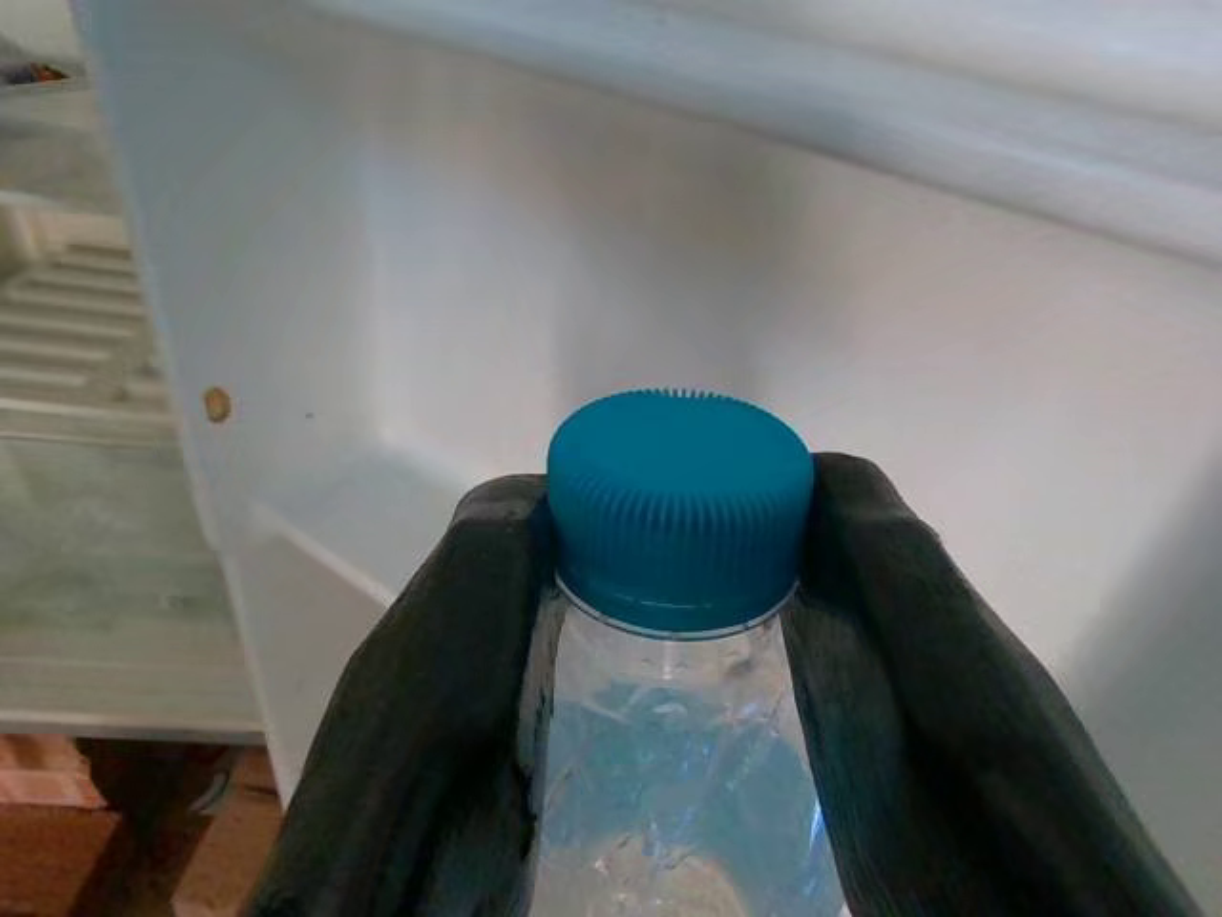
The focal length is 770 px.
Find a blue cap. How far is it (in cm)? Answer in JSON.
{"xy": [674, 507], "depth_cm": 7.4}
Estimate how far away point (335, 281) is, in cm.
28.8
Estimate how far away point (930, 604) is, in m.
0.066
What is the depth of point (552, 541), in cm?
8.2
